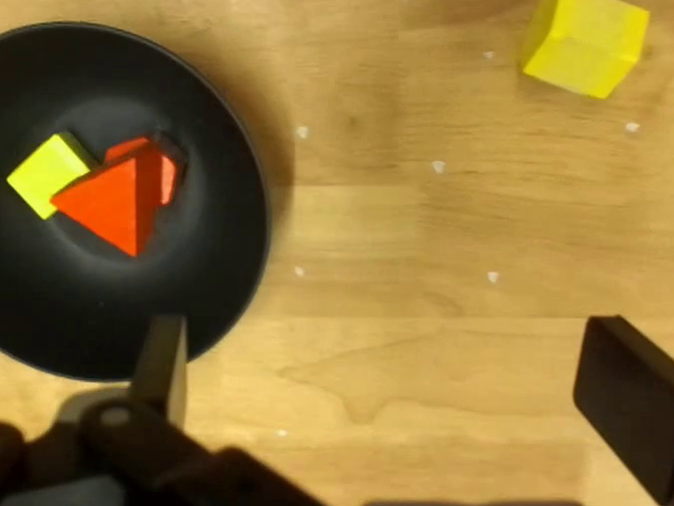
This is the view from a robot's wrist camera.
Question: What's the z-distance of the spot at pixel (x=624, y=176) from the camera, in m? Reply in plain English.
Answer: The depth of the spot at pixel (x=624, y=176) is 0.39 meters.

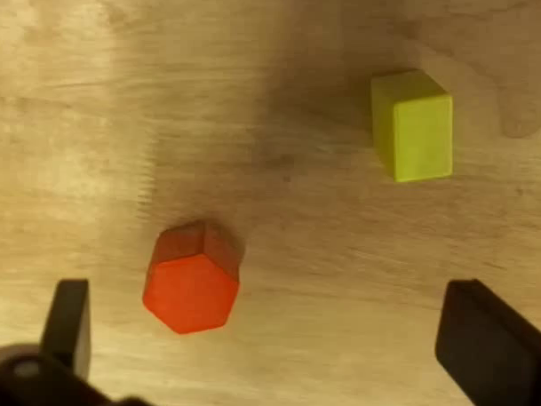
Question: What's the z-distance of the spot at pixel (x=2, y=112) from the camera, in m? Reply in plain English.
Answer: The depth of the spot at pixel (x=2, y=112) is 0.25 meters.

